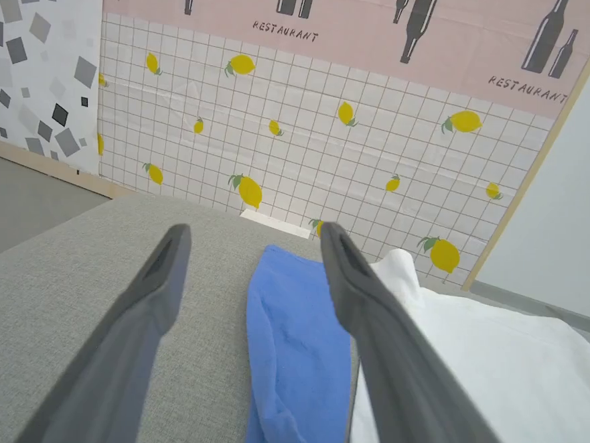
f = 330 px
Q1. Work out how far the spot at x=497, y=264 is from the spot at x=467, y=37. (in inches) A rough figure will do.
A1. 29 in

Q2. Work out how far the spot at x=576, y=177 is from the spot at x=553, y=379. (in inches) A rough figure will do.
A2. 36 in

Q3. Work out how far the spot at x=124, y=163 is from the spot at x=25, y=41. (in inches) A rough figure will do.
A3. 21 in

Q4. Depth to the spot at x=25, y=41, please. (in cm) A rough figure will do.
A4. 96 cm

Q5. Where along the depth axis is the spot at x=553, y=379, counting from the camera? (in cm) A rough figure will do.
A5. 38 cm

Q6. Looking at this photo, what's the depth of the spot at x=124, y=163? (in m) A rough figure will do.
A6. 1.09 m

